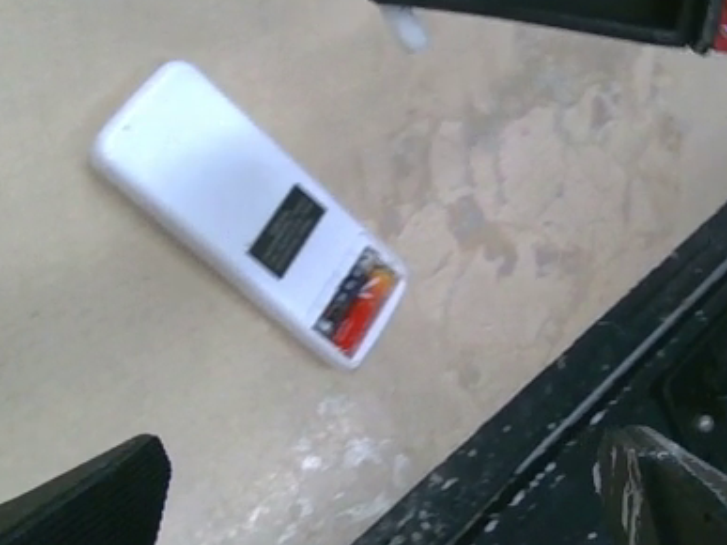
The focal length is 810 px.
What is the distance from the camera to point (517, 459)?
387 mm

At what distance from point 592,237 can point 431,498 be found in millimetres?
176

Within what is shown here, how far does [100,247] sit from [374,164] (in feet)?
0.42

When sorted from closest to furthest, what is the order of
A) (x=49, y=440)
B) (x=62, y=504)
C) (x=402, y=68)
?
1. (x=62, y=504)
2. (x=49, y=440)
3. (x=402, y=68)

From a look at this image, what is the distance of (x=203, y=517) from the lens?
30.2 cm

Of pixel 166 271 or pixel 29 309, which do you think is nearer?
pixel 29 309

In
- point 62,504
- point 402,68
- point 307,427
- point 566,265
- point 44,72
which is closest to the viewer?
point 62,504

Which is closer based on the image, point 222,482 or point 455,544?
point 222,482

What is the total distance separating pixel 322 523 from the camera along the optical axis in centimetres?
32.6

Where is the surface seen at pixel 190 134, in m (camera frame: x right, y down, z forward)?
(-0.063, -0.050, 0.306)

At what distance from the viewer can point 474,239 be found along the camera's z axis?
15.49 inches

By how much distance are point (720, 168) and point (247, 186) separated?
0.35 m

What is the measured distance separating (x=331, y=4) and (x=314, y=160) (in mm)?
75

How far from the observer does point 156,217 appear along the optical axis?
0.30m

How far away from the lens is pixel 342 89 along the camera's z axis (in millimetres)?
367

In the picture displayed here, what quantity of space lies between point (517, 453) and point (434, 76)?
189 mm

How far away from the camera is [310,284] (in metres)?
0.32

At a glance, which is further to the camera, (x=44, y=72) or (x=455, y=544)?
(x=455, y=544)

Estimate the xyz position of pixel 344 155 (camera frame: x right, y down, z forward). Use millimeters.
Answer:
(-7, -51, 362)

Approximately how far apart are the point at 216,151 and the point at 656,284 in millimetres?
280

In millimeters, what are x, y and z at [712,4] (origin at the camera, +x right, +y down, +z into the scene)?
(78, -60, 176)

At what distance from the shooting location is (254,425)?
31.8 centimetres

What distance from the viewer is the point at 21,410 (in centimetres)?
27.6
